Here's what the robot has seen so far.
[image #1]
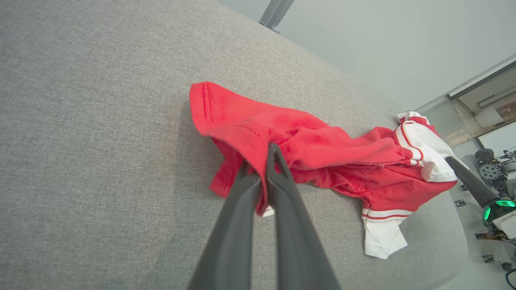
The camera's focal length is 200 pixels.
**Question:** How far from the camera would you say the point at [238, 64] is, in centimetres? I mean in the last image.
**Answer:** about 27.2cm

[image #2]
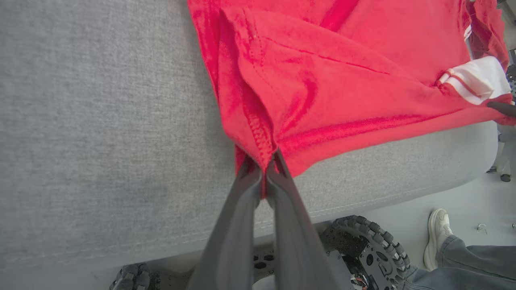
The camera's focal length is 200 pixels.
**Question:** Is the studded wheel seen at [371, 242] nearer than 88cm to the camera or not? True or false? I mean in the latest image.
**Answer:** true

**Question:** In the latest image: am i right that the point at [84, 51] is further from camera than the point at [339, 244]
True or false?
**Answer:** false

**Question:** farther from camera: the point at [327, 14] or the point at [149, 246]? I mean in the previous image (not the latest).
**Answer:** the point at [327, 14]

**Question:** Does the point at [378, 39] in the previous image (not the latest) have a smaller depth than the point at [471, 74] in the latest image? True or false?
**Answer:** false

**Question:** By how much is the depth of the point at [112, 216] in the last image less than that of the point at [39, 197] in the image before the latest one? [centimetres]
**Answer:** 2.4cm

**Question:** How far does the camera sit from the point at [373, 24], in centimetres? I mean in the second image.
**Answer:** about 17.1cm

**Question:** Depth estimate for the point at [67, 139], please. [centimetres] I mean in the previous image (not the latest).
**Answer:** about 14.4cm

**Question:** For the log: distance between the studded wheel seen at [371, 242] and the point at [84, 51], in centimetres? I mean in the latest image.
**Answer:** about 53.2cm

